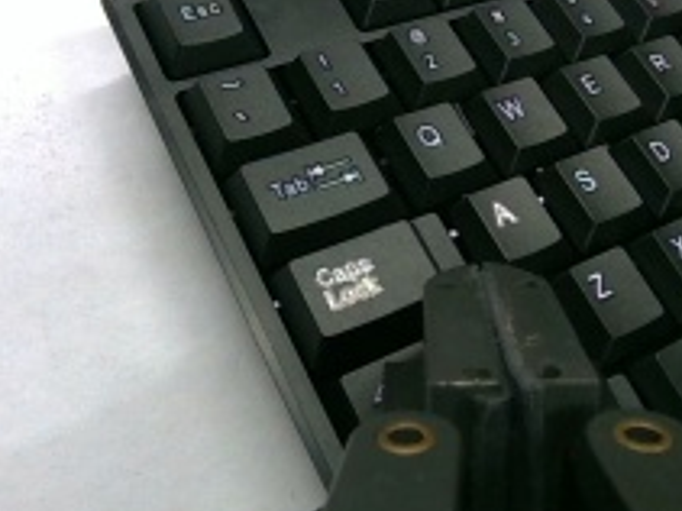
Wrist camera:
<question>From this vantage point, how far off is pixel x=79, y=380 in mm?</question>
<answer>118</answer>
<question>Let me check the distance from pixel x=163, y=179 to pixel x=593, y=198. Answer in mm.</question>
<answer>80</answer>
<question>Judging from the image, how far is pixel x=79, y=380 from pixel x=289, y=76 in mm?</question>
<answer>63</answer>
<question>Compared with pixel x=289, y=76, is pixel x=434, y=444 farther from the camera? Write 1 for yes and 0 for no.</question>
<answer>0</answer>
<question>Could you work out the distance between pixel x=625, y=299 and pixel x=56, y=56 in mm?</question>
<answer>120</answer>
